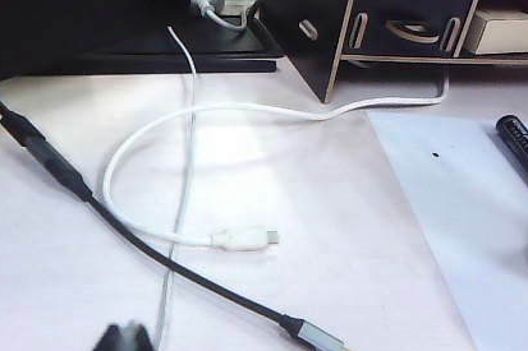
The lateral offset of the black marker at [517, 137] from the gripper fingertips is 25.9 cm right.
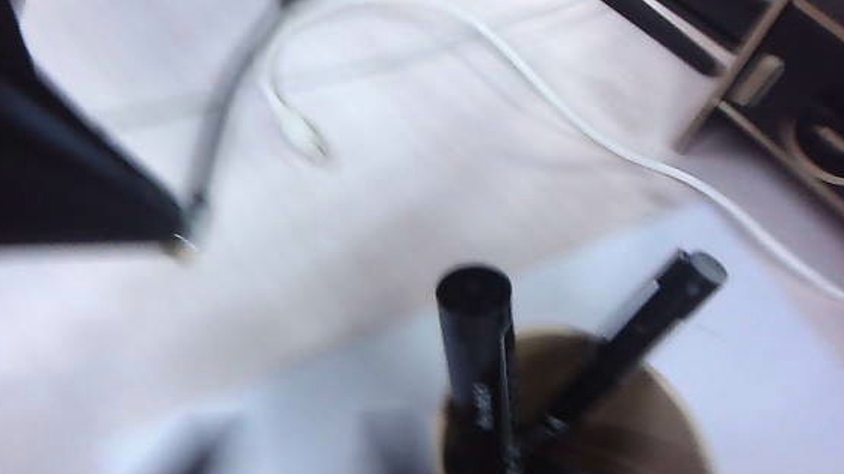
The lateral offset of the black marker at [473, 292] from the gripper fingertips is 3.2 cm right.
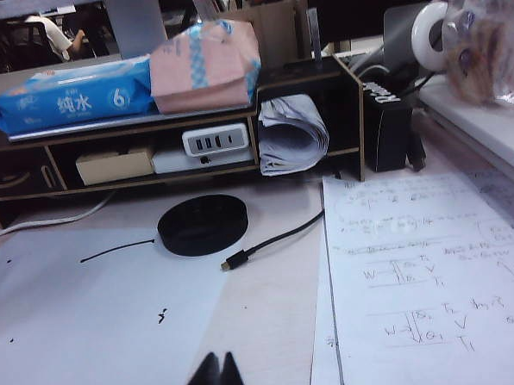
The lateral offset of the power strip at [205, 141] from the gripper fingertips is 6.2 cm left.
